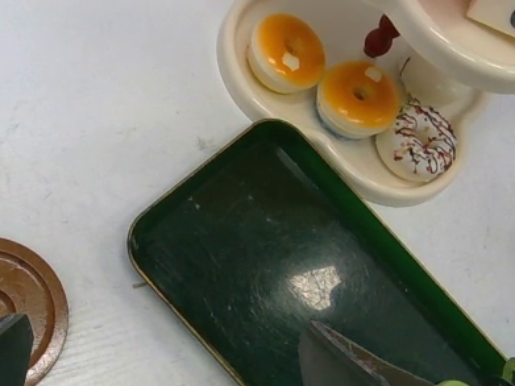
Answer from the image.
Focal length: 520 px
To push the white sprinkled donut off the nearer of the photo's left and right edges, which side of it do I poke, right or left?
left
The white sprinkled donut would end up on which side, right or left, if the picture were turned through 360°?
right
